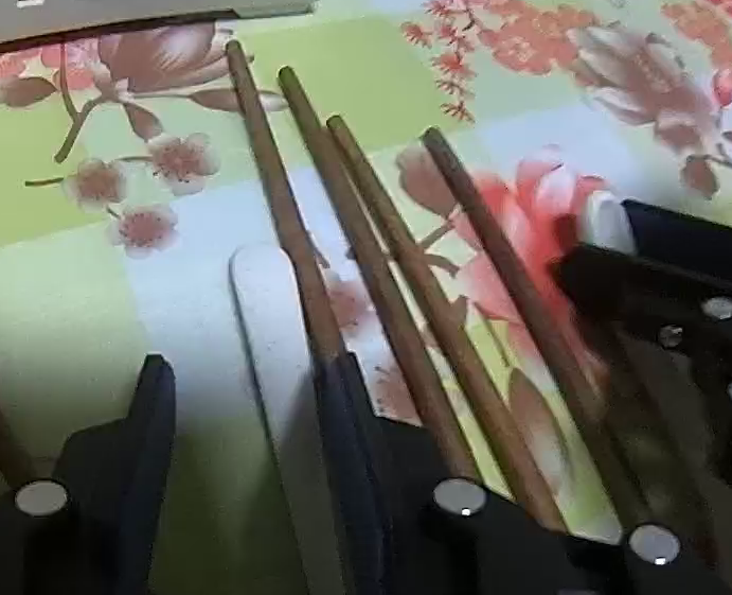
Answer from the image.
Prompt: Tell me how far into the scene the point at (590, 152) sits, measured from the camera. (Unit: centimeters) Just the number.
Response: 20.9

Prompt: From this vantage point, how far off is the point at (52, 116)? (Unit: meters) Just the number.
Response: 0.161

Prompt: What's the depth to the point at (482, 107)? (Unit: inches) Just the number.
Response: 8.1

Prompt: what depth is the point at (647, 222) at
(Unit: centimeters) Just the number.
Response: 17.2

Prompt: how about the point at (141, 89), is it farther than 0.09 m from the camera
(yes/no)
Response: yes

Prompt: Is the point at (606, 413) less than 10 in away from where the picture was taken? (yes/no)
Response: yes

